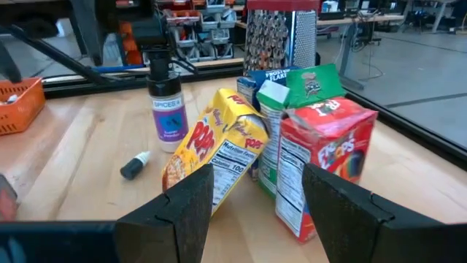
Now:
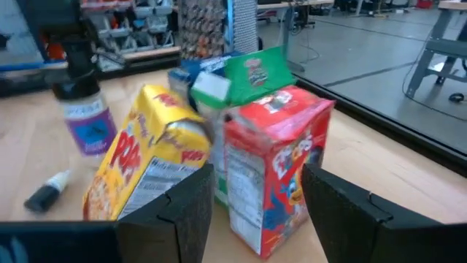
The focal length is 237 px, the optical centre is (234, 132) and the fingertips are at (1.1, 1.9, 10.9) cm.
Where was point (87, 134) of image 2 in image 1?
[167, 123]
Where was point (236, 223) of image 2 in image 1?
[281, 207]
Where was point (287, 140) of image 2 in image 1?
[331, 137]
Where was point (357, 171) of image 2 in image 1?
[403, 185]
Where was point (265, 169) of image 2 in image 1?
[311, 159]
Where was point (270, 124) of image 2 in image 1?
[318, 124]
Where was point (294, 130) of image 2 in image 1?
[338, 130]
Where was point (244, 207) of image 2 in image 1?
[289, 192]
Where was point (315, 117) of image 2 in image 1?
[358, 123]
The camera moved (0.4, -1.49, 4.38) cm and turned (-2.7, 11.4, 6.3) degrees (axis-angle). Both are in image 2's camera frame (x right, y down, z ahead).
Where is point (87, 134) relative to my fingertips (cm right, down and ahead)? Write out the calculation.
Same point in image 1: (167, 123)
Lens distortion: small
Without the rotation = (167, 123) rotated by (2.7, -11.4, -6.3) degrees = (111, 121)
Disparity in x = 111 − 87 = 24 px
Pixels from centre = 111 − 234 = -123 px
Depth = (focal length × move right − pixels from centre × move ahead) / disparity = (237 × 0.4 − (-123) × 4.38) / 24 = (94.8 − (-538.74)) / 24 = 633.54 / 24 = 26.4 cm
Right of the camera ≈ -16.6 cm
Down from the camera ≈ 0.1 cm
Offset = (right, down, depth) − fingertips = (-16.6, 0.1, 26.4) − (1.1, 1.9, 10.9) = (-17.7, -1.8, 15.5) cm
Between the fingers? no
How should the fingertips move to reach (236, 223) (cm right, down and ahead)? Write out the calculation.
Same point in image 1: (281, 207)
Lens distortion: small
Without the rotation = (281, 207) rotated by (2.7, -11.4, -6.3) degrees = (240, 191)
Disparity in y = 191 − 223 = -32 px
Pixels from centre = 191 − 132 = 59 px
Depth = (focal length × move down − pixels from centre × move ahead) / disparity = (237 × (-1.49) − 59 × 4.38) / (-32) = (-353.13 − 258.42) / (-32) = -611.55 / (-32) = 19.1 cm
Right of the camera = (x − centre x) × depth / focal length = (236 − 234) × 19.1 / 237 = 0.2 cm
Down from the camera = (y − centre y) × depth / focal length = (223 − 132) × 19.1 / 237 = 7.3 cm
Offset = (right, down, depth) − fingertips = (0.2, 7.3, 19.1) − (1.1, 1.9, 10.9) = (-0.9, 5.4, 8.2) cm
Between the fingers? no
